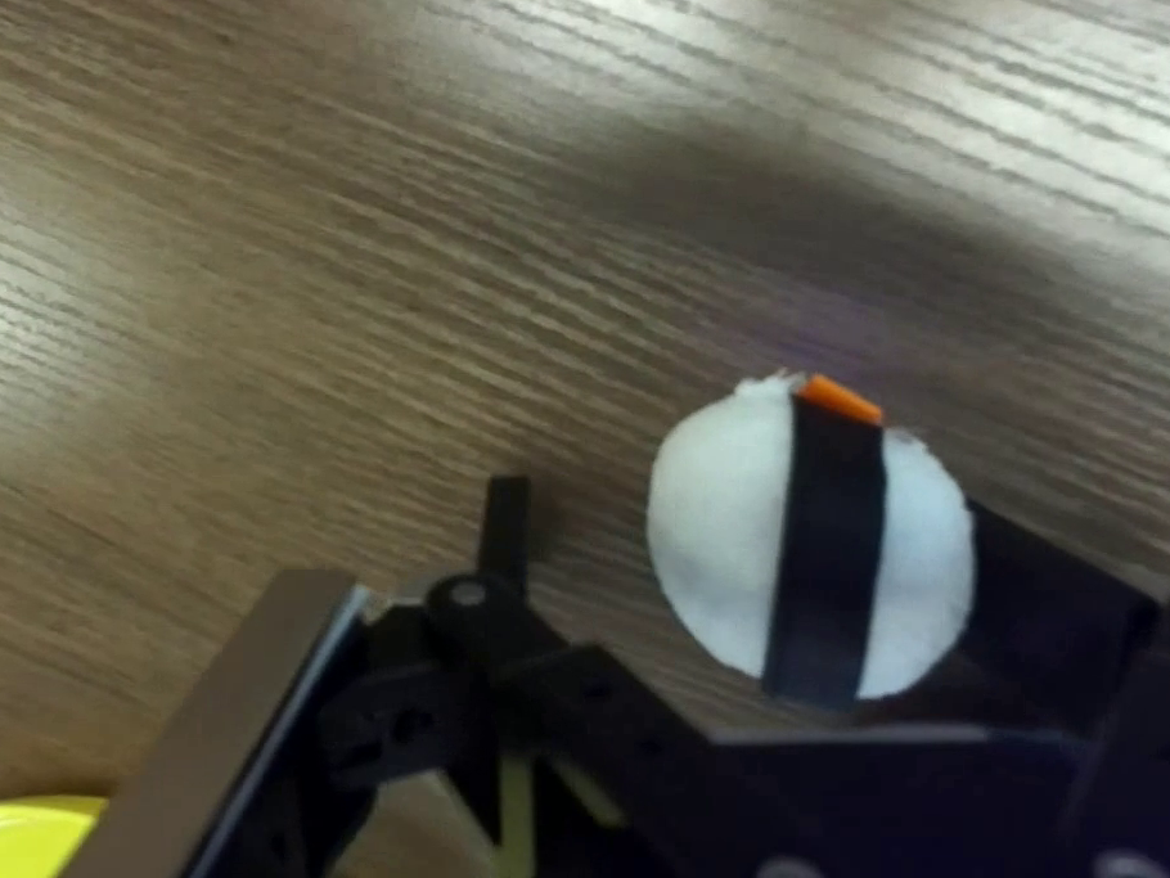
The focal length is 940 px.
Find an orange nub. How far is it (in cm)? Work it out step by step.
Position in the image: (826, 394)
Endpoints: (805, 384), (882, 415)
Span in the image = sqrt((882 - 805)^2 + (415 - 384)^2) = 83 px
Actual span ≈ 1.3 cm
Depth = focal length * actual span / span in the image = 940 * 1.3 / 83 = 14.7 cm
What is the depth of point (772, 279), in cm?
16.5
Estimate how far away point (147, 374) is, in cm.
19.1
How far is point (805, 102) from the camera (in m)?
0.160
